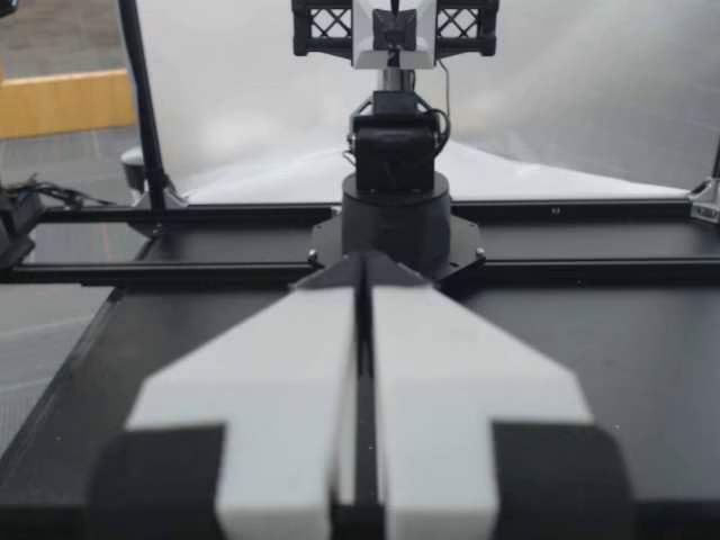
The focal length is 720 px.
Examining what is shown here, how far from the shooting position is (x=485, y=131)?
4.089 feet

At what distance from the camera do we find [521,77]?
46.57 inches

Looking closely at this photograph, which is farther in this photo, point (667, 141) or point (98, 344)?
point (667, 141)

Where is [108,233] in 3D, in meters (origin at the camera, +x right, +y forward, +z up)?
(-0.326, 0.941, 0.062)

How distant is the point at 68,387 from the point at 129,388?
0.06 meters

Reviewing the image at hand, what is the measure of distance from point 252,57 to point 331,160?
0.679 ft

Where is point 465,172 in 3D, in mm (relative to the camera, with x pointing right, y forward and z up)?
(176, 1167, 175)

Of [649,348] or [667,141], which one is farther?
[667,141]

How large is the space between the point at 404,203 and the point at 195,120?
521mm

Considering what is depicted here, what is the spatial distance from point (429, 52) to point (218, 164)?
61.0 centimetres

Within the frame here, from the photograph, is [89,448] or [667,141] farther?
[667,141]

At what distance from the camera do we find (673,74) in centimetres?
106.9

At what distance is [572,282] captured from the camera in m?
0.80

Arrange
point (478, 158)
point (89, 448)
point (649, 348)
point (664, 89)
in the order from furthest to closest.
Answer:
point (478, 158)
point (664, 89)
point (649, 348)
point (89, 448)

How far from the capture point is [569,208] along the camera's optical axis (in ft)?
3.12

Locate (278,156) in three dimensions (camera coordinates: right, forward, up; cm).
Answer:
(-13.0, 119.6, 20.6)

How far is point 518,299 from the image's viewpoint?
76.5 cm

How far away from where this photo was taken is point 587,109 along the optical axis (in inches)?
45.38

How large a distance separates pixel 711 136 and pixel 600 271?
0.42m

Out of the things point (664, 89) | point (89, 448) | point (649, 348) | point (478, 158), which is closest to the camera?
point (89, 448)

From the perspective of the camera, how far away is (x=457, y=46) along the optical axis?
0.64 metres

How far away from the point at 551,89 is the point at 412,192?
1.785 feet

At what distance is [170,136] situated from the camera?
110.9cm
